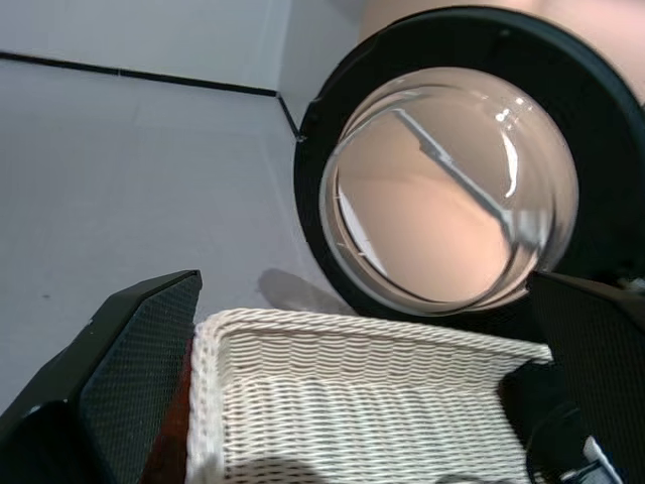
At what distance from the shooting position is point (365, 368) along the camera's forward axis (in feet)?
1.233

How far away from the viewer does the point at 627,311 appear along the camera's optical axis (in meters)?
0.074

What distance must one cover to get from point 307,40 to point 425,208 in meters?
1.210

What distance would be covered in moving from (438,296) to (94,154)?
110.8 cm

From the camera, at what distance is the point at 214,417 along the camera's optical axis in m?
0.243

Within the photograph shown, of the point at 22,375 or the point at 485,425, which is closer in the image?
the point at 485,425

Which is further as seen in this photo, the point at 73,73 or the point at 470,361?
the point at 73,73

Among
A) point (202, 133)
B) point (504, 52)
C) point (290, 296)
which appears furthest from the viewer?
point (202, 133)

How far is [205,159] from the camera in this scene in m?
1.289

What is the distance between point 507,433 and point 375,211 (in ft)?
0.922

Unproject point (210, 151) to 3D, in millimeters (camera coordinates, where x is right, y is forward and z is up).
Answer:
(-382, 1337, 324)

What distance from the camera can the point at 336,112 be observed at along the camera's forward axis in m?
0.518

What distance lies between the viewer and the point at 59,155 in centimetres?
110.8

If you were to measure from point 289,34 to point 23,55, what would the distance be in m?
1.075

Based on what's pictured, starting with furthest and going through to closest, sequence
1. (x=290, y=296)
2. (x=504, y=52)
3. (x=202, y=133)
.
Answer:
(x=202, y=133) → (x=290, y=296) → (x=504, y=52)

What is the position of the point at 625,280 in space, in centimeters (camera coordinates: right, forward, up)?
(30.7, 39.8, -3.4)

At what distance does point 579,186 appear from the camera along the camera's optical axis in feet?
1.264

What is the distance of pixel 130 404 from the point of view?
0.074 meters

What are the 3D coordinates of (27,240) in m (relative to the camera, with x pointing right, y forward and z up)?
(-0.639, 0.842, 0.015)

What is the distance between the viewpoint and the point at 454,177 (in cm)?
42.3

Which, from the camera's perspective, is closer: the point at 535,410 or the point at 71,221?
the point at 535,410

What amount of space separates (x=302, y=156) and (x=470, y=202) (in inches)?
10.05

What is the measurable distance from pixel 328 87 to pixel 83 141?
39.96 inches
